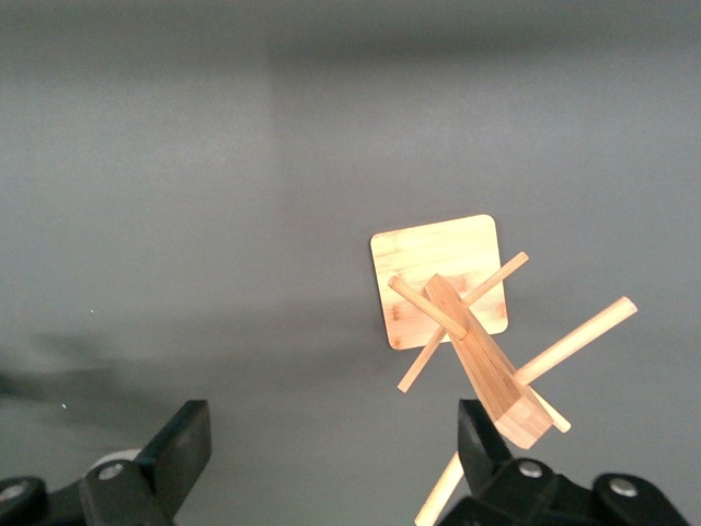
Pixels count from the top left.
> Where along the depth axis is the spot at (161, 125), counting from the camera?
21.6 inches
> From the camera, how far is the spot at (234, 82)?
21.1 inches
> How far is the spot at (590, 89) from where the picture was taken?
20.6 inches
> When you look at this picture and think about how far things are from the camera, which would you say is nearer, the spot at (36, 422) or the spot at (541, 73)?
The spot at (541, 73)
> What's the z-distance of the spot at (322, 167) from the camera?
21.7 inches
